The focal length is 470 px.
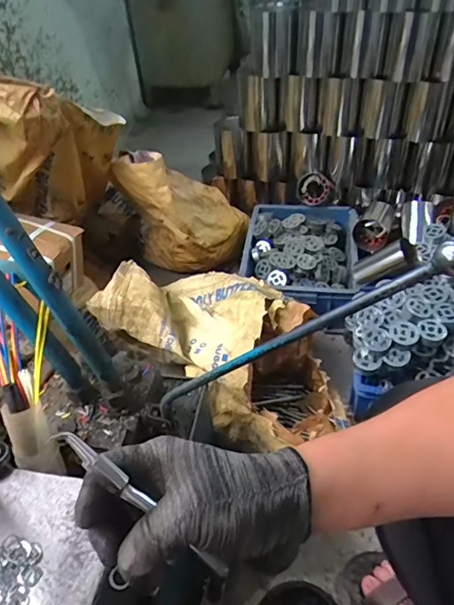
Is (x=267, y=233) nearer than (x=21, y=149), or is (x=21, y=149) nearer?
(x=21, y=149)

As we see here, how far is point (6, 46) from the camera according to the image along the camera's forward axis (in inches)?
57.90

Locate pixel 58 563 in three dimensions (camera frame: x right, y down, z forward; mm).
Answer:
(-151, 233, 423)

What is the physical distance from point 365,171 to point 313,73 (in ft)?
1.17

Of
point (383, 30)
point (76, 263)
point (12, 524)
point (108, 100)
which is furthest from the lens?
point (108, 100)

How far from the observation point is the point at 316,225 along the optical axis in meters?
1.37

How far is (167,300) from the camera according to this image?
40.79 inches

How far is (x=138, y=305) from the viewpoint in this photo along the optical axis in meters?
0.94

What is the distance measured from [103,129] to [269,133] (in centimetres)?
58.0

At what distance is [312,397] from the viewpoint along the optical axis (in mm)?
1031

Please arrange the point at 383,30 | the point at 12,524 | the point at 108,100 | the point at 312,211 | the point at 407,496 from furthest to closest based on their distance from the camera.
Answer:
the point at 108,100 → the point at 312,211 → the point at 383,30 → the point at 12,524 → the point at 407,496

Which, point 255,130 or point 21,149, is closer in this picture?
point 21,149

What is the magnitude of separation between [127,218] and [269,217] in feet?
1.44

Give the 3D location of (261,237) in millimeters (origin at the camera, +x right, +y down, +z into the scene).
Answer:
(96, -184, 1319)

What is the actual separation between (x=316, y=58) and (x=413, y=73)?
0.884ft

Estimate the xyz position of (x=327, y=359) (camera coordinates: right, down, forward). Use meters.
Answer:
(0.256, 0.146, 1.194)

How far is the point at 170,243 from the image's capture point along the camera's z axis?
1.35 metres

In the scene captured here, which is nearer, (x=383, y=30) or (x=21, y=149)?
(x=21, y=149)

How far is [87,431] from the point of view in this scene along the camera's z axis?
0.61 m

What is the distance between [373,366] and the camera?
885mm

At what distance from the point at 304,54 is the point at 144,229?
717 millimetres

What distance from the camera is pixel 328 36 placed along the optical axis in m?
1.29

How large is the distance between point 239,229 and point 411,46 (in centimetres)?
67.0
